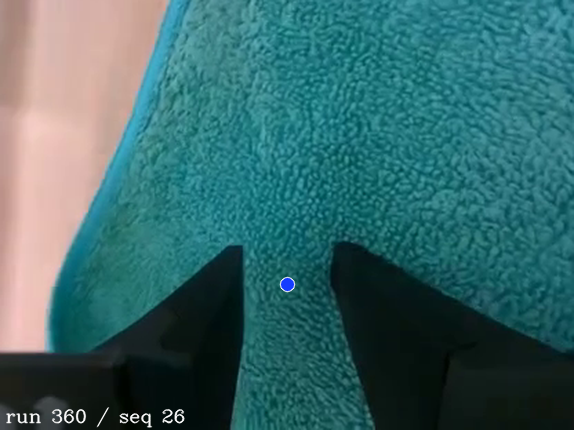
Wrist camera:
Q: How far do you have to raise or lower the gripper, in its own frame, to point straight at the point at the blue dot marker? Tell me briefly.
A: Go 0.5 centimetres down.
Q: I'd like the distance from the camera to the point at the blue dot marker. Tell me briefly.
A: 11.0 centimetres from the camera.
